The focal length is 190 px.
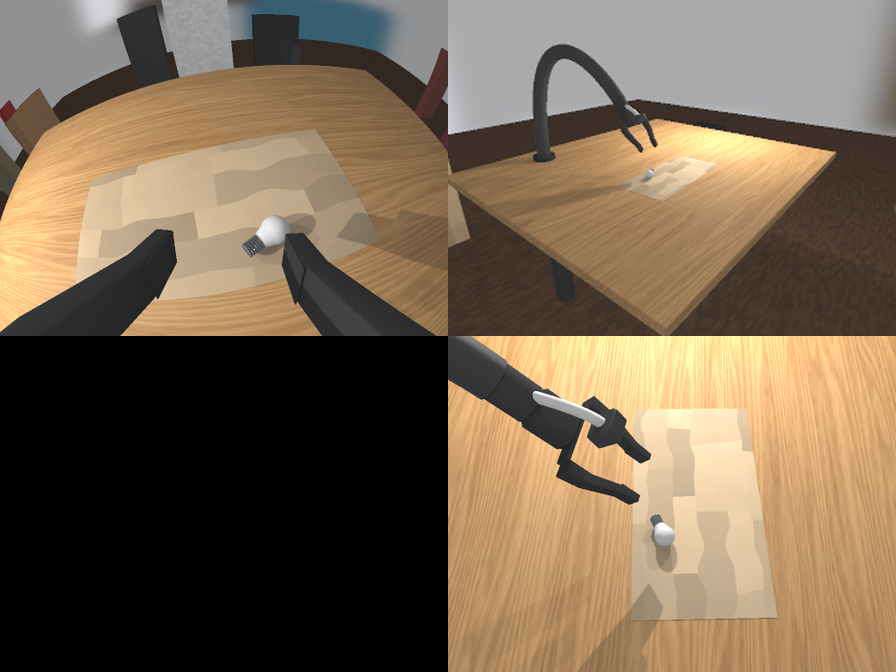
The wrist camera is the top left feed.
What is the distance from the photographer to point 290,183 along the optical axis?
227mm

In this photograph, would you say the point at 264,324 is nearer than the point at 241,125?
Yes

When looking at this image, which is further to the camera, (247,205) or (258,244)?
(247,205)

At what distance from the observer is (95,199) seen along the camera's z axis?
0.842 ft

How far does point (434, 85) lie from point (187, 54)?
301.9cm

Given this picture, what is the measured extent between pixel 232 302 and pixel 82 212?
0.26 m

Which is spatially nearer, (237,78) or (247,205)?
(247,205)

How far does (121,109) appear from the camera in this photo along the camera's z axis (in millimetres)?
436

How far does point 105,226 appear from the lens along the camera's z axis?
223mm

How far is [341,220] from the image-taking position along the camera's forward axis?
7.24 inches

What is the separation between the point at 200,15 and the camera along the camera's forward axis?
65.75 inches

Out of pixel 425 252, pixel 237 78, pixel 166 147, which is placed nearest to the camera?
pixel 425 252

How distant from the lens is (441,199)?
16.0cm

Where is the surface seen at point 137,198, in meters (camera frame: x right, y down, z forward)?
(-0.121, 0.040, 0.245)

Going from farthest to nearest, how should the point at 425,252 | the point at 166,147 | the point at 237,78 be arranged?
the point at 237,78, the point at 166,147, the point at 425,252

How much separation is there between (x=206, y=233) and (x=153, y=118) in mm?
276

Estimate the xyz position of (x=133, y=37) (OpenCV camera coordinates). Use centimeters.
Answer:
(-106.8, -151.8, 168.4)

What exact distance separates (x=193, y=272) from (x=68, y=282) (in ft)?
0.65

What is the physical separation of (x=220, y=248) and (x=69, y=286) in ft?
0.76

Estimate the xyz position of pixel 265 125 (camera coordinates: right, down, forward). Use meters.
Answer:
(0.067, -0.071, 0.305)

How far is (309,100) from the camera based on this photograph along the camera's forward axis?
0.35 m

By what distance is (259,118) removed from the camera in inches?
12.60
